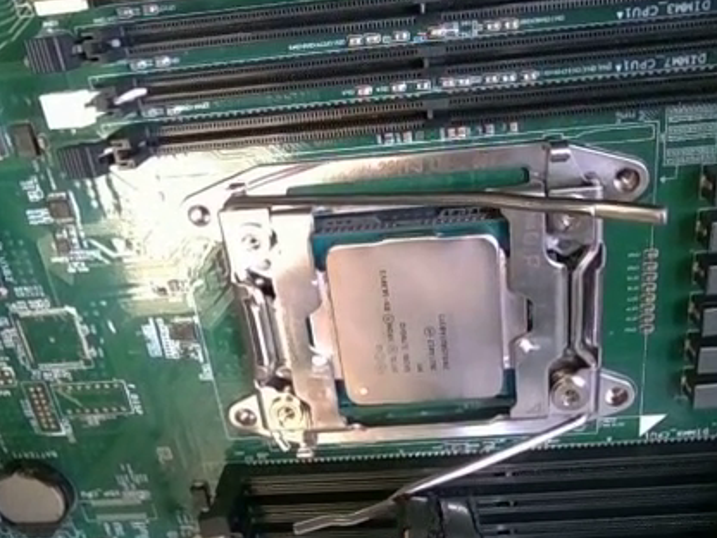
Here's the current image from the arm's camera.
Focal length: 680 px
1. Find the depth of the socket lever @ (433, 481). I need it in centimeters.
Roughly 18.1 cm.
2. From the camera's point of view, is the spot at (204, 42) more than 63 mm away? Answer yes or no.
Yes.
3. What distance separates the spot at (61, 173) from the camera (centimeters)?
Roughly 15.5 cm.
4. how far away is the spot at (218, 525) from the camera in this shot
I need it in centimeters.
Roughly 17.4 cm.
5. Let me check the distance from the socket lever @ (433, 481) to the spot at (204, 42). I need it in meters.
Roughly 0.123 m.
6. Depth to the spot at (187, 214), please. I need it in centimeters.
Roughly 15.7 cm.
